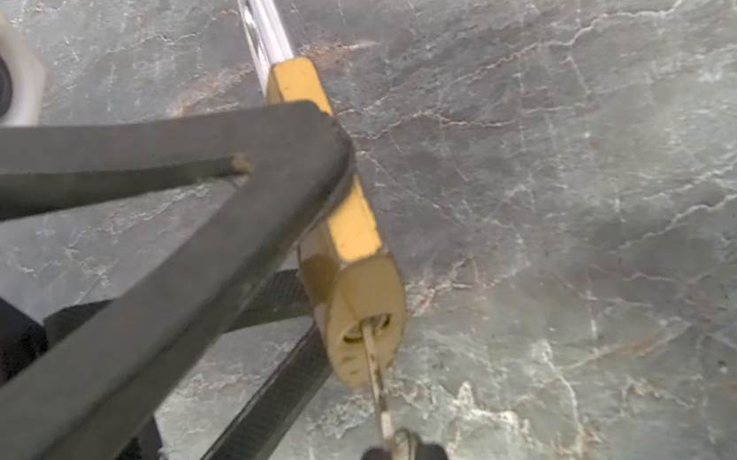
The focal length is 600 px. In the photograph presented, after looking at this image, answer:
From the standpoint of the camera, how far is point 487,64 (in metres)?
0.183

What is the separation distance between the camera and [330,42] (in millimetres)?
218

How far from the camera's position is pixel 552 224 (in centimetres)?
16.7

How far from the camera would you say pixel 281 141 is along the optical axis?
100mm

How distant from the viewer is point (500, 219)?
17.5cm

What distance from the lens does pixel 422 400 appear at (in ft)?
0.594

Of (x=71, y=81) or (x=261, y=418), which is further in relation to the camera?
(x=71, y=81)

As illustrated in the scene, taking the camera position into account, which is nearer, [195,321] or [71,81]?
[195,321]

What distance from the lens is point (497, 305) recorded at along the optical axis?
0.566 ft

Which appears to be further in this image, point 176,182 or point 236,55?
point 236,55

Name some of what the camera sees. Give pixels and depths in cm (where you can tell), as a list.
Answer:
- padlock (355, 237): 10.0 cm
- thin metal key (379, 383)

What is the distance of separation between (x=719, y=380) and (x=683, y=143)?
0.180 feet

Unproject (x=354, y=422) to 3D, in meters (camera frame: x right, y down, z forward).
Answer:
(-0.004, 0.053, 0.192)

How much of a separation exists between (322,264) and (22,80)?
0.117m

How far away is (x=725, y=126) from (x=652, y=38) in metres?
0.030

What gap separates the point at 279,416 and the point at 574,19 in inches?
5.15

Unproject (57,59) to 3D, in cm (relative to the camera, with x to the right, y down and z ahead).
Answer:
(-16.2, -8.5, 31.2)

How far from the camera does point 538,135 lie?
0.564 feet
